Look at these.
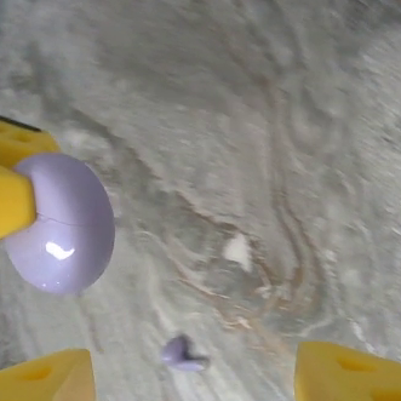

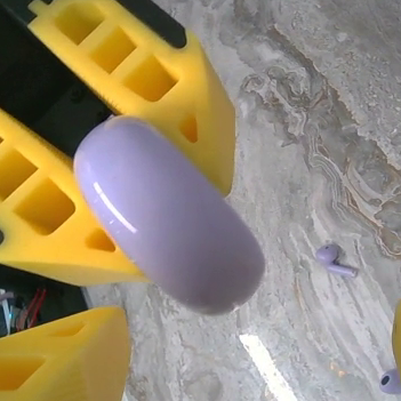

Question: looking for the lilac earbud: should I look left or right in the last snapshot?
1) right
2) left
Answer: 1) right

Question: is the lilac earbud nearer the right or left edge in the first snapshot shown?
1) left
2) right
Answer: 1) left

